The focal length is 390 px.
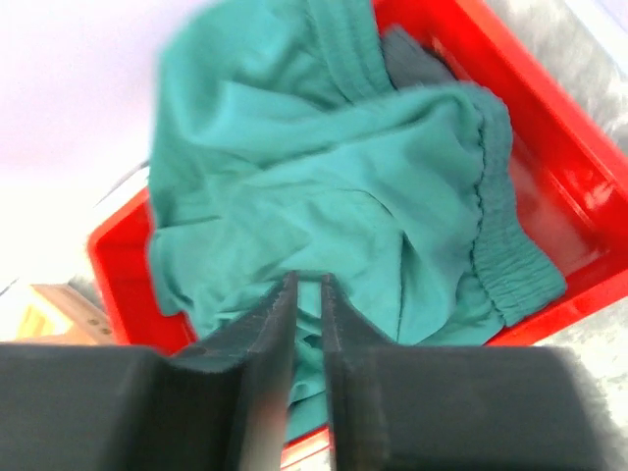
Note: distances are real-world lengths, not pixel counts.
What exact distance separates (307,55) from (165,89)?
0.118 meters

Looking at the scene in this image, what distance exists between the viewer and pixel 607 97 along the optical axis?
1.004ft

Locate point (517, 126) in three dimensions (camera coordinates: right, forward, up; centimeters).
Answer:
(16.1, 31.4, 8.8)

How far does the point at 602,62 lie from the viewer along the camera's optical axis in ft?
1.021

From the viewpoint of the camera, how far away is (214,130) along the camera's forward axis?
263 mm

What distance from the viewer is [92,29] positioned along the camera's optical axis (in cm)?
30.9

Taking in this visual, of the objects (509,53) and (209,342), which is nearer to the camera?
(209,342)

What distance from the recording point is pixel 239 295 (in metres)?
0.277

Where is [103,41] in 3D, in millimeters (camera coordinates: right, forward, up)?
(-185, 323, 163)

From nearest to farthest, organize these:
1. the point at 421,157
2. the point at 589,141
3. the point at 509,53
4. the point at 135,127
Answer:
the point at 421,157 < the point at 589,141 < the point at 509,53 < the point at 135,127

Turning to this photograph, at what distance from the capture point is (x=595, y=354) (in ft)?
0.966

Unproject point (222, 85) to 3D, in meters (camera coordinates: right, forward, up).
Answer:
(-0.071, 0.273, 0.105)

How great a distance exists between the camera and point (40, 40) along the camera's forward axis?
0.987 ft

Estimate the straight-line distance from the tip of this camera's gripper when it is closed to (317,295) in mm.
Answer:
111

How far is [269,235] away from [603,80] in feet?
0.972

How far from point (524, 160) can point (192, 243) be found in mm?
319

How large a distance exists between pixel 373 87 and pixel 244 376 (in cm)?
27.4

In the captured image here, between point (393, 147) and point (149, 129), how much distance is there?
34.8 cm

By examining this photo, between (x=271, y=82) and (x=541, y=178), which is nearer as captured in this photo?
(x=271, y=82)

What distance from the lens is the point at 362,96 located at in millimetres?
288

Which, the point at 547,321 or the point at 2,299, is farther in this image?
the point at 2,299

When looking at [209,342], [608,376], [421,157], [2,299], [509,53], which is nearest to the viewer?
[209,342]

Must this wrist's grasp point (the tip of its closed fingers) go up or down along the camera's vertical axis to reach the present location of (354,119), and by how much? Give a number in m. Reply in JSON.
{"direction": "up", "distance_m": 0.081}

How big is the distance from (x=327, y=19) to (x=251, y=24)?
0.056m

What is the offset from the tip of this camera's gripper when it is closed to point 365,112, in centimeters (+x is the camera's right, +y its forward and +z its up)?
(2.9, 6.1, 8.4)

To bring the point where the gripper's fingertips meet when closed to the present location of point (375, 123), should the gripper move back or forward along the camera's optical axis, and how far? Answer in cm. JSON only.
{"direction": "forward", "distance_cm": 5.9}

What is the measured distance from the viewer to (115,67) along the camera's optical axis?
35.0 centimetres
